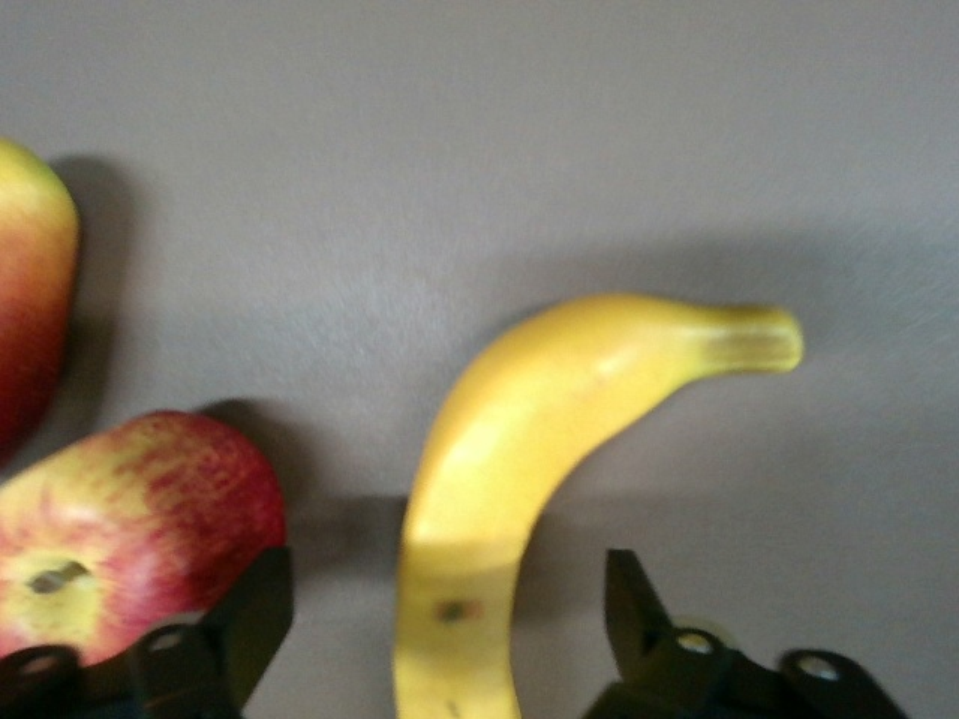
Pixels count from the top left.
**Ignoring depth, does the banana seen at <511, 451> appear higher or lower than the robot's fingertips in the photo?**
higher

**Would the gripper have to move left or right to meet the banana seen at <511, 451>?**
right

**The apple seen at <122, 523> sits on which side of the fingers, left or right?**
left

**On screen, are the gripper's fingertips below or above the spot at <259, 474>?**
below

